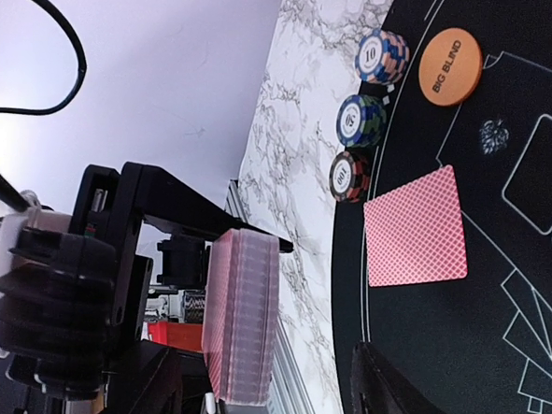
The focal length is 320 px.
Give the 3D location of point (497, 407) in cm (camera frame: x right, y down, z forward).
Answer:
(11.0, 9.9, 11.1)

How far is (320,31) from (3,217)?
35.4cm

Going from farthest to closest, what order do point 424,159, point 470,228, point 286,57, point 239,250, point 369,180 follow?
point 286,57 → point 369,180 → point 424,159 → point 470,228 → point 239,250

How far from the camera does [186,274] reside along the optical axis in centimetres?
45.3

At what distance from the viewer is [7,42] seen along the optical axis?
399 mm

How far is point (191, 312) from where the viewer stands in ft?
2.849

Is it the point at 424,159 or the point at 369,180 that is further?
the point at 369,180

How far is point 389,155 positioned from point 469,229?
3.32 inches

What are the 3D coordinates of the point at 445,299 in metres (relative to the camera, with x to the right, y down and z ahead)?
(0.095, 0.052, 0.159)

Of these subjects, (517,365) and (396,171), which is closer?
(517,365)

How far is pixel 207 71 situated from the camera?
547 mm

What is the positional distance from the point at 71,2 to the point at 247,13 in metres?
0.320

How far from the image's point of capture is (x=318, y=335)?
0.291m

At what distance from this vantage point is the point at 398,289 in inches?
7.77

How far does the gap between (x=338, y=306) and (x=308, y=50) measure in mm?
287

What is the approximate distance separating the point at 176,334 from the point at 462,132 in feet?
2.596

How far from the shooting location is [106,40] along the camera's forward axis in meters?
0.463

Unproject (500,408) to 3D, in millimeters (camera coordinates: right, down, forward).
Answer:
(110, 99, 110)

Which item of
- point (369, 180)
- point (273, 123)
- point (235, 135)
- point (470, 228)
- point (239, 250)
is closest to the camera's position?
point (239, 250)

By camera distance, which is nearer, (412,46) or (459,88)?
(459,88)

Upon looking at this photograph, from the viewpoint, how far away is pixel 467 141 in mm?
152

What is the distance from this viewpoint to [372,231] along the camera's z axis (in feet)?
0.748

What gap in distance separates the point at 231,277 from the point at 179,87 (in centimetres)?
53.5
